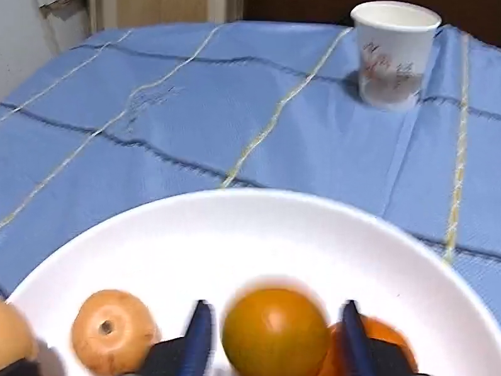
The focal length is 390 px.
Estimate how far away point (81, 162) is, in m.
0.301
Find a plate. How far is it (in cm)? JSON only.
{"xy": [275, 237], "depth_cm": 20.2}
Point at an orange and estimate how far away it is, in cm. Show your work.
Pixel: (275, 339)
Edges: (225, 354), (325, 318)
Span in the image = sqrt((325 - 225)**2 + (354 - 318)**2) = 106 px
True span ~ 3.2 cm
Distance = focal length * true span / span in the image = 390 * 3.2 / 106 = 11.8 cm
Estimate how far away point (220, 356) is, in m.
0.176
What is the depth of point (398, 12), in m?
0.292
